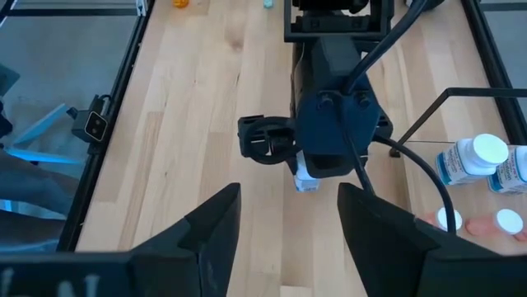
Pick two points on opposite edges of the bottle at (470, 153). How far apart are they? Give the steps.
Physical span ≈ 5.4 cm
Endpoints: (465, 139), (479, 178)
Span in the image = √((479 - 465)² + (178 - 139)²) = 41 px
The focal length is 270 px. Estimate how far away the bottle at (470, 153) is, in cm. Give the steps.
Depth = focal length · physical span / span in the image = 270 · 5.4 / 41 = 35.6 cm
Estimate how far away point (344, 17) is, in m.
0.204
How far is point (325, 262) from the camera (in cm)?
39.5
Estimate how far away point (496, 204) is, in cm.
37.0
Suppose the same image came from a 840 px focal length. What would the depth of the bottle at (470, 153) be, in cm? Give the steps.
Depth = focal length · physical span / span in the image = 840 · 5.4 / 41 = 110.6 cm
